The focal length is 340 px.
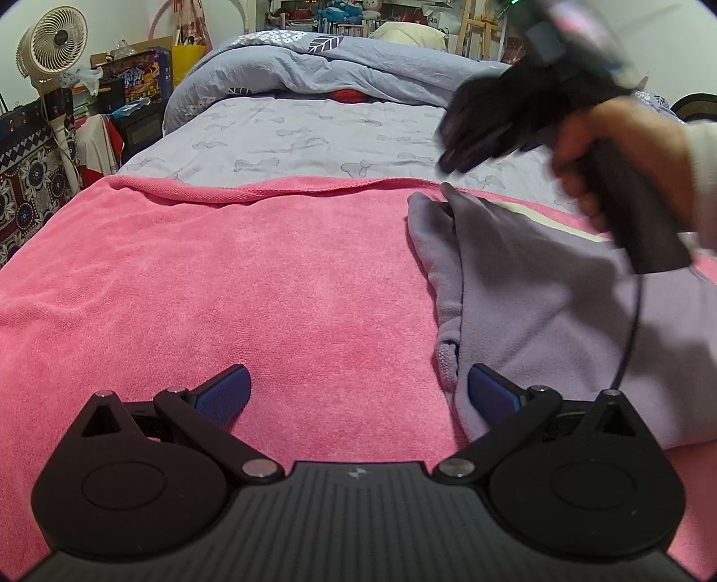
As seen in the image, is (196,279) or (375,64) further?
(375,64)

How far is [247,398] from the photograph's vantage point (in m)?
0.126

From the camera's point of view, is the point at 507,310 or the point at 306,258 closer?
the point at 507,310

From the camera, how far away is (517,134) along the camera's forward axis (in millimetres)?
175

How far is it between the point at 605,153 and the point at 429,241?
0.123m

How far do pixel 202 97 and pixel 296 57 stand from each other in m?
0.233

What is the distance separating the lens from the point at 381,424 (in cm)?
12.5

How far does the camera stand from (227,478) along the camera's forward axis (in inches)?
2.40

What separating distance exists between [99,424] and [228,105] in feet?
2.228

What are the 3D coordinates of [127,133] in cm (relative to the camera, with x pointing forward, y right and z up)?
(110.1, -103.5, 71.1)

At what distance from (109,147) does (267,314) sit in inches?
57.18

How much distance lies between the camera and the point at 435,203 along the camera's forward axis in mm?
245

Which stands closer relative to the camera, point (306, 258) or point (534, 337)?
point (534, 337)

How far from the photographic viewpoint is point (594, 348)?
149mm

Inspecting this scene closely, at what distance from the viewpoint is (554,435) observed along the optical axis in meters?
0.081

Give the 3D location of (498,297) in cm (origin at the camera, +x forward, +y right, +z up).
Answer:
(17.1, 7.5, -0.2)

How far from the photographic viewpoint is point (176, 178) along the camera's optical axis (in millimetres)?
292
